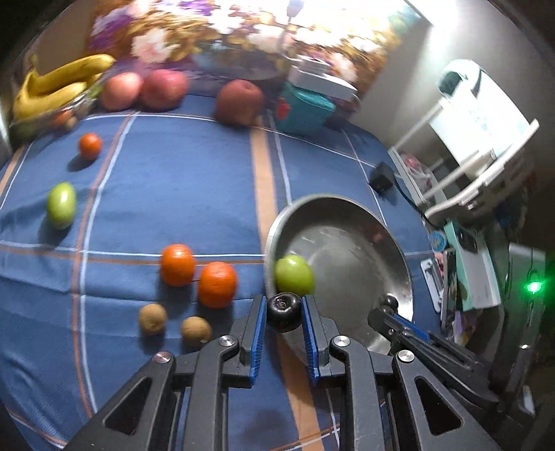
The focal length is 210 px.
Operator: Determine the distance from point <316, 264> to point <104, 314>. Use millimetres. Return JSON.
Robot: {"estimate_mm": 237}
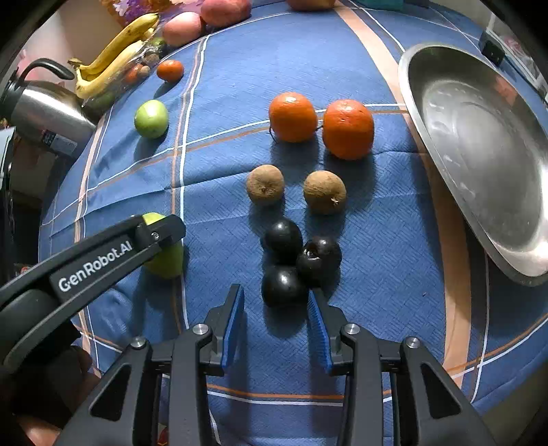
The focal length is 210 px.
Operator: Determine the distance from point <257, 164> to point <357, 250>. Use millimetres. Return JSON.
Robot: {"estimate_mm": 92}
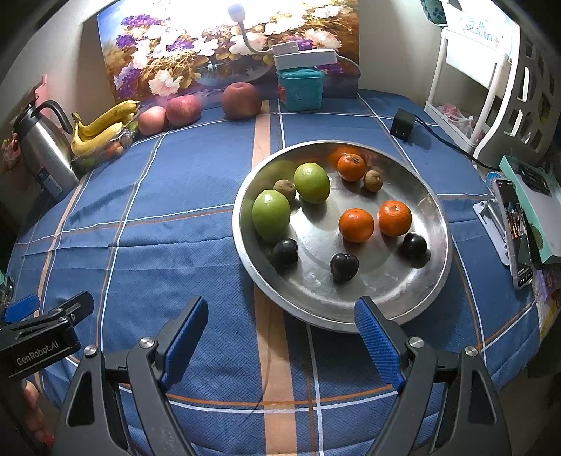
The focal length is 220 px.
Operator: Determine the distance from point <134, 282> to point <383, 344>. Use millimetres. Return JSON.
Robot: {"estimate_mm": 249}
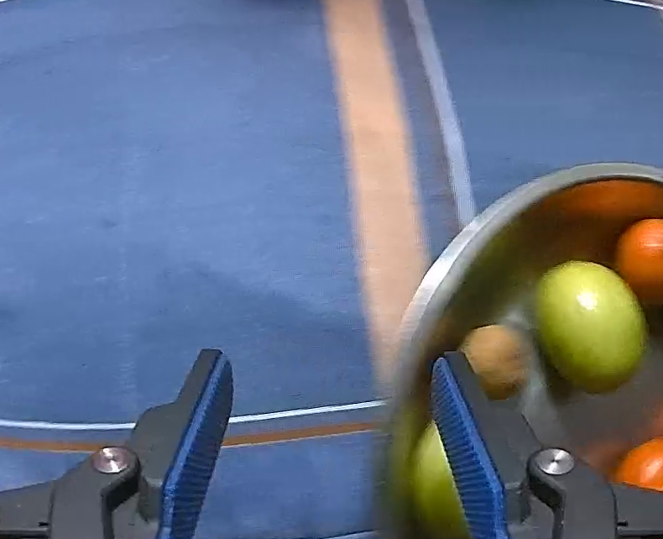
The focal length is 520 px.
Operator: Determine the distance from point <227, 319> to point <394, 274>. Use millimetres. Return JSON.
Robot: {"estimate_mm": 64}
